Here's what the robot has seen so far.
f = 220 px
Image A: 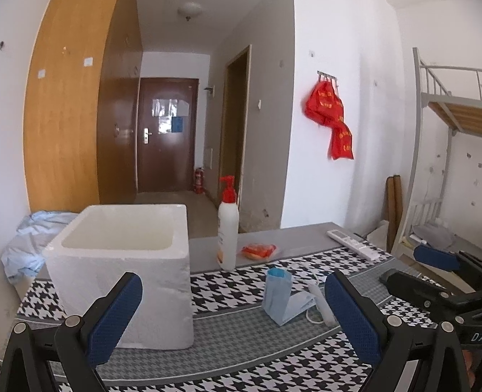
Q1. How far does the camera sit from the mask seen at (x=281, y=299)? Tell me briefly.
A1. 0.31 metres or so.

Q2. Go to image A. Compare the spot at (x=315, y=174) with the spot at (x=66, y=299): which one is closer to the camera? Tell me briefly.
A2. Looks like the spot at (x=66, y=299).

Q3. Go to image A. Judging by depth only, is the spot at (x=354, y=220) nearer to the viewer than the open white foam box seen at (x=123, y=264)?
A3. No.

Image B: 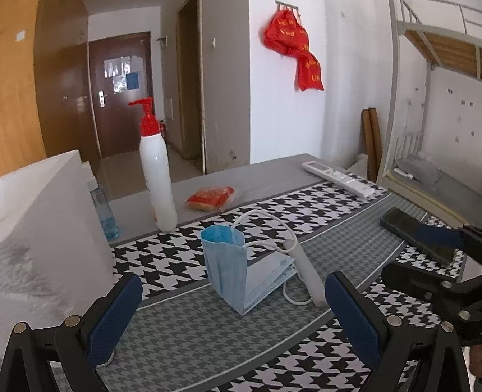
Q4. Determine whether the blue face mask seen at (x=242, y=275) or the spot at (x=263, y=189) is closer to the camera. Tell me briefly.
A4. The blue face mask seen at (x=242, y=275), I think.

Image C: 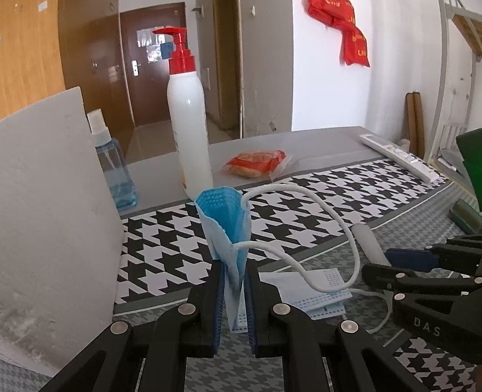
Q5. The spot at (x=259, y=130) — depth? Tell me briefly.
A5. The depth is 1.78 metres.

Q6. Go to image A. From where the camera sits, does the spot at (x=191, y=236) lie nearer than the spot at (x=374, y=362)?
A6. No.

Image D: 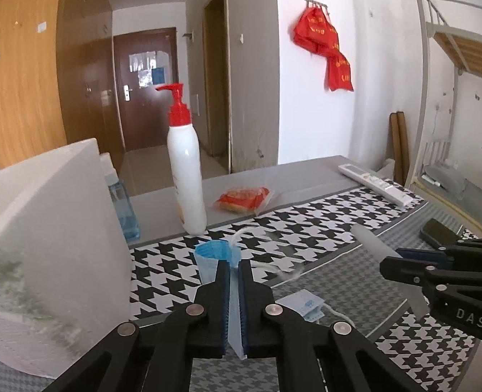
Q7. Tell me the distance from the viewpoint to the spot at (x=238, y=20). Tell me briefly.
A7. It's roughly 1.39 metres from the lens.

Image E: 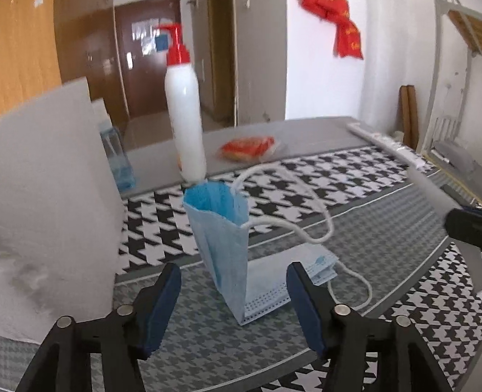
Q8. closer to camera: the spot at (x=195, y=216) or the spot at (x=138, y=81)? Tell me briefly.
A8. the spot at (x=195, y=216)

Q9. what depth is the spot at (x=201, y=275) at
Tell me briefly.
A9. It's about 0.17 metres away.

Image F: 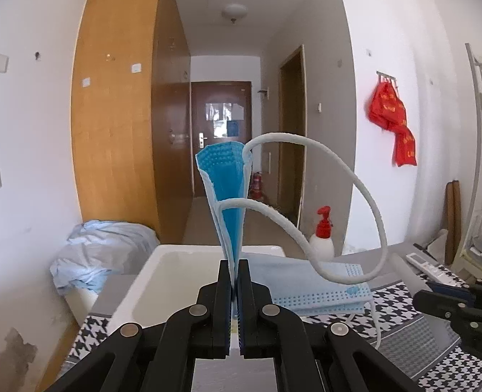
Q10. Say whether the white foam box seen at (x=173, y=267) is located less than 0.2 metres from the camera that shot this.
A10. No.

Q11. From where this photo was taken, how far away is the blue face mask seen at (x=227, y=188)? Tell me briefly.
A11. Roughly 0.09 metres from the viewpoint.

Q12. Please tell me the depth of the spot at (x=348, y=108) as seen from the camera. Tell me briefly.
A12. 1.30 metres, roughly.

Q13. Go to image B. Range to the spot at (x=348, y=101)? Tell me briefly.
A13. About 1.74 metres.

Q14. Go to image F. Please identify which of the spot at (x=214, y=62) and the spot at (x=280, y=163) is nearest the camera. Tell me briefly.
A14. That's the spot at (x=280, y=163).

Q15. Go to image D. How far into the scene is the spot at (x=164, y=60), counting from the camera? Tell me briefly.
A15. Depth: 2.93 metres.

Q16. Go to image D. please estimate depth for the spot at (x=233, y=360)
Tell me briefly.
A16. Around 0.15 metres.

